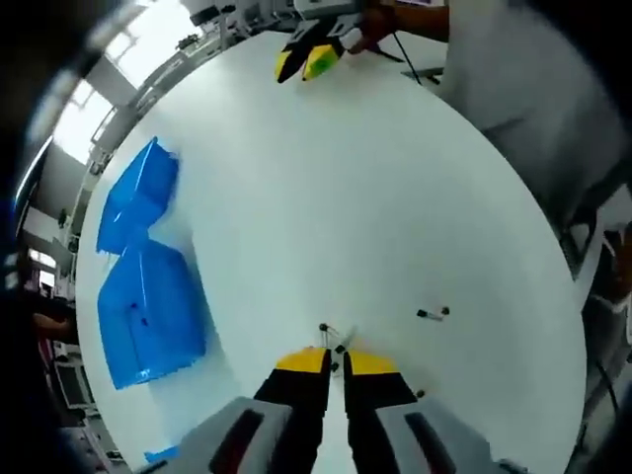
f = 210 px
* **range to pixel (227, 223) (centimetres):** 16.7
* **pixel (207, 139) z-depth (centimetres):** 21.2
* **viewer distance to pixel (285, 199) (centimetres):** 16.0
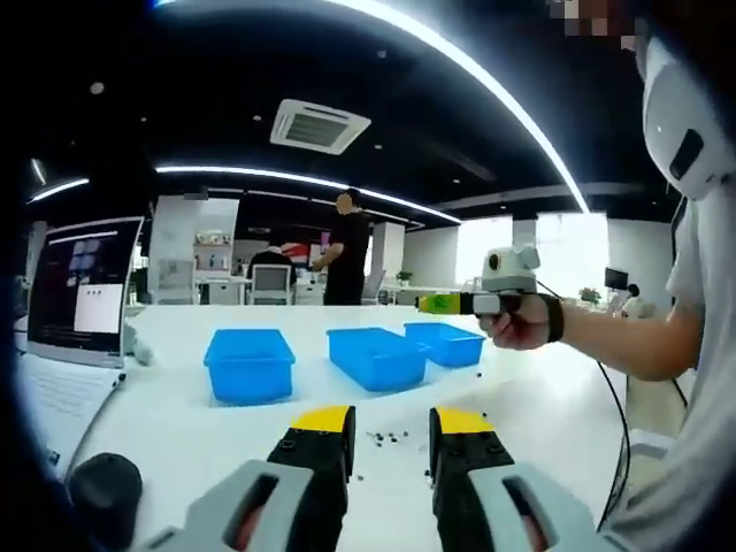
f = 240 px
* **range to pixel (263, 347) (centimetres):** 39.8
* **pixel (290, 297) z-depth (centimetres):** 267.3
* **viewer distance to pixel (265, 244) (centimetres):** 460.5
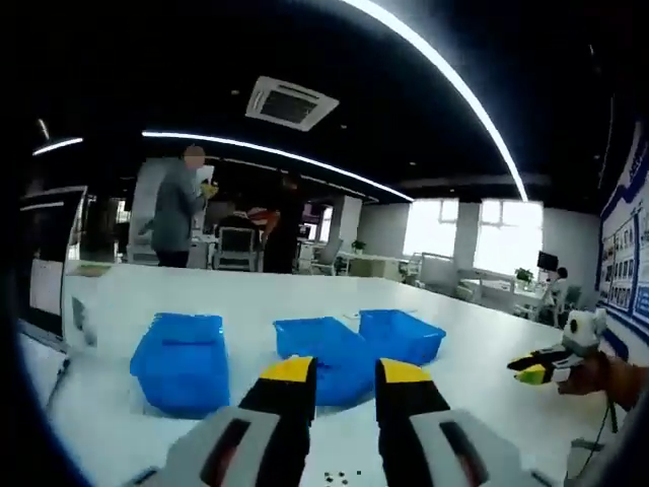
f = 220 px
* **range to pixel (321, 93) (centimetres):** 169.0
* **pixel (439, 100) z-depth (centimetres):** 161.0
* **viewer distance to pixel (398, 319) (centimetres):** 50.1
